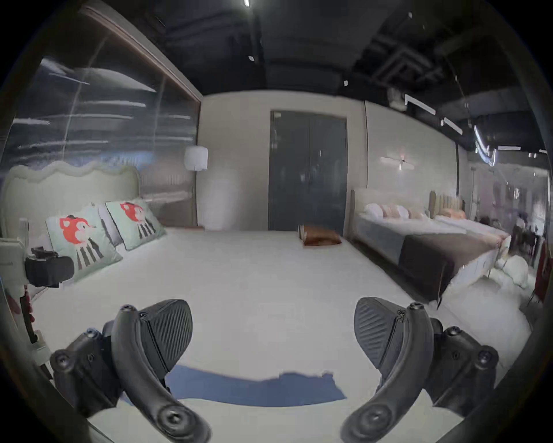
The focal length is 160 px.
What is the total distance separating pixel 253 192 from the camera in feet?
9.348

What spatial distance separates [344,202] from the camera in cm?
291.6

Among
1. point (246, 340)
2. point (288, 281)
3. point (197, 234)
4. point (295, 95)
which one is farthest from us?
point (295, 95)

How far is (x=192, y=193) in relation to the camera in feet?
8.705

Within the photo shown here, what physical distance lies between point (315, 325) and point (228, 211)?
8.984ft

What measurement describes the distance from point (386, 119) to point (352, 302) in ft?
12.385

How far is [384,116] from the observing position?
2489 millimetres

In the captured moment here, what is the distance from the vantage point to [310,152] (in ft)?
8.931

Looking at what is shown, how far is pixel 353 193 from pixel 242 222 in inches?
82.50

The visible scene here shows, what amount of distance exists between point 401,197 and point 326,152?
1.785m

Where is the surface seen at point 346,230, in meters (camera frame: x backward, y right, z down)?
(-3.022, 1.358, 0.148)

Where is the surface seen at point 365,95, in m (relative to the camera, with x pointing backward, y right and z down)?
(-2.412, 1.848, -2.651)

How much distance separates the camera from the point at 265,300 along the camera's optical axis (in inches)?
20.00

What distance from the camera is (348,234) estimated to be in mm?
2952

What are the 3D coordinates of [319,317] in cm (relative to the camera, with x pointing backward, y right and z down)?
(-42.6, 12.7, 28.4)

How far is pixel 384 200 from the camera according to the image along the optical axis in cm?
265.2

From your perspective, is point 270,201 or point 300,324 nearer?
point 300,324

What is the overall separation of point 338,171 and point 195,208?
8.964ft

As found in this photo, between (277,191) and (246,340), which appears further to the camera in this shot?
(277,191)

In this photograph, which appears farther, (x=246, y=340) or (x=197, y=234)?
(x=197, y=234)

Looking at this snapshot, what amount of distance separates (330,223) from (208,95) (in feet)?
11.622

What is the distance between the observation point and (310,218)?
117.48 inches

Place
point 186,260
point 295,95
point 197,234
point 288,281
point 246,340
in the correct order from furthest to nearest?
point 295,95 → point 197,234 → point 186,260 → point 288,281 → point 246,340
